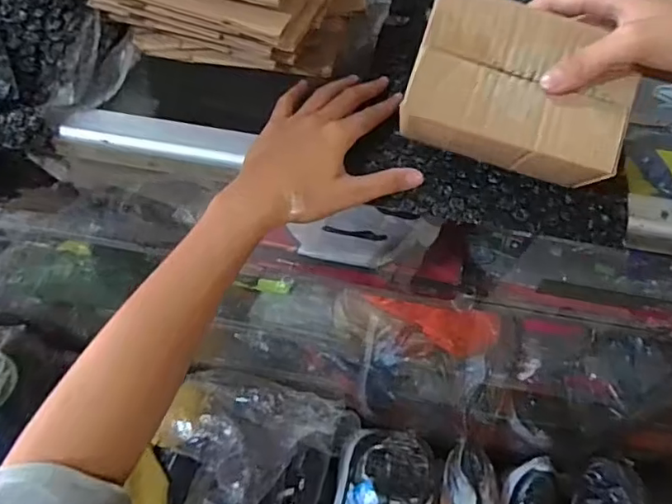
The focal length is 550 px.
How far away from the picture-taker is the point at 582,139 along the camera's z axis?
300 mm

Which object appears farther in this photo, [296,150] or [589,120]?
[296,150]

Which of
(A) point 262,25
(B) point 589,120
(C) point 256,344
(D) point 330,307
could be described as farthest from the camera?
(C) point 256,344

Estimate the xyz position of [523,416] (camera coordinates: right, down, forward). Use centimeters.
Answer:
(36.7, 30.9, 107.5)

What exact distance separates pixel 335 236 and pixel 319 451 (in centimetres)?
58.7

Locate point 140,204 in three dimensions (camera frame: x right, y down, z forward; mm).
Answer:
(-200, -54, 603)

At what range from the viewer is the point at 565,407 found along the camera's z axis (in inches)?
40.90

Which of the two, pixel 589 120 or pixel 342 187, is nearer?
pixel 589 120

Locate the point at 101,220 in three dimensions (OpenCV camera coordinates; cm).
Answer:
(-24.7, -3.9, 62.6)

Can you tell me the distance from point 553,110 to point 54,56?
374 millimetres

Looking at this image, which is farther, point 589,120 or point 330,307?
point 330,307

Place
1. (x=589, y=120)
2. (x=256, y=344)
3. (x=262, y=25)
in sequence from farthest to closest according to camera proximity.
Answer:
(x=256, y=344), (x=262, y=25), (x=589, y=120)

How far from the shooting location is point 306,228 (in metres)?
0.560

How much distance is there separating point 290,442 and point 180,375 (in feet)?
2.139

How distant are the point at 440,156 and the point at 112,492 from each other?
295 millimetres

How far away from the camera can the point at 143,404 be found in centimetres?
35.9

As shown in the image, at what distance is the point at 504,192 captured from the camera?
15.56 inches

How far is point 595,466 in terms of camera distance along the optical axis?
95.4cm

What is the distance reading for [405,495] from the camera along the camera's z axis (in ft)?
3.336

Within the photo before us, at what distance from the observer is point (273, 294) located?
0.804 m

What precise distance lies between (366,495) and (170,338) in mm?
762

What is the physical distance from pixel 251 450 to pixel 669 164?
755 mm

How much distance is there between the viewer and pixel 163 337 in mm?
363
